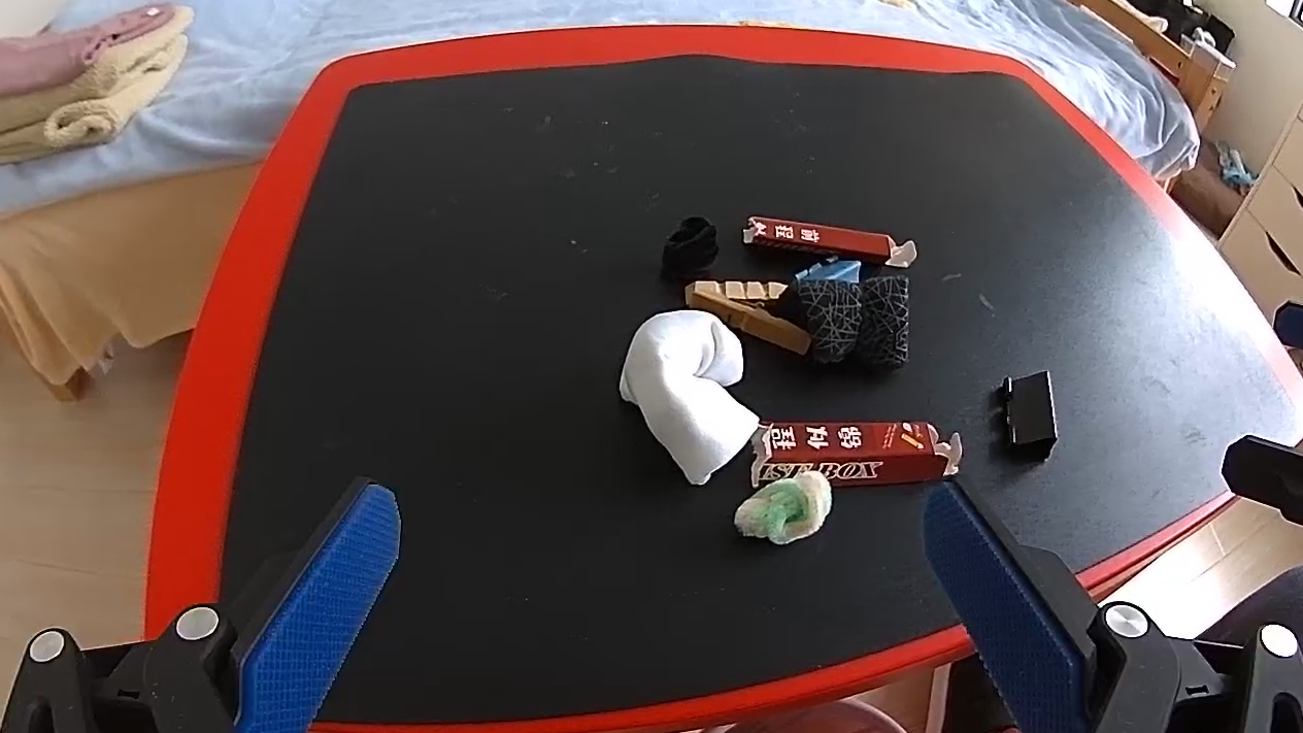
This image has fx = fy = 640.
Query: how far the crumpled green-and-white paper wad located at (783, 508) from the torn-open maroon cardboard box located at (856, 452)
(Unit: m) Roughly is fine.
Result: 0.04 m
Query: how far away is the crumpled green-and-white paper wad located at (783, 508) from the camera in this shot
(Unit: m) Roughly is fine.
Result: 0.22 m
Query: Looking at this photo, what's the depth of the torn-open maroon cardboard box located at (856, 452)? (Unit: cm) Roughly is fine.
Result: 24 cm
